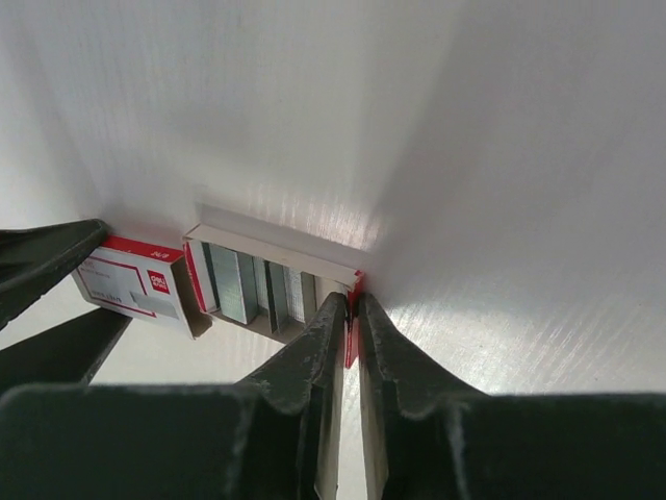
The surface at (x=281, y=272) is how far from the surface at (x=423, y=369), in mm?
approx. 82 mm
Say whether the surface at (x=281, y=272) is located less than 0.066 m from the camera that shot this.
no
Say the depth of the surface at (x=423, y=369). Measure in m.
approx. 0.083 m
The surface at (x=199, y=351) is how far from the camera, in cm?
approx. 22.1 cm
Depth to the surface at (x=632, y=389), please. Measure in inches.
approx. 4.7 in
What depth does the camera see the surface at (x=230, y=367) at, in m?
approx. 0.215 m
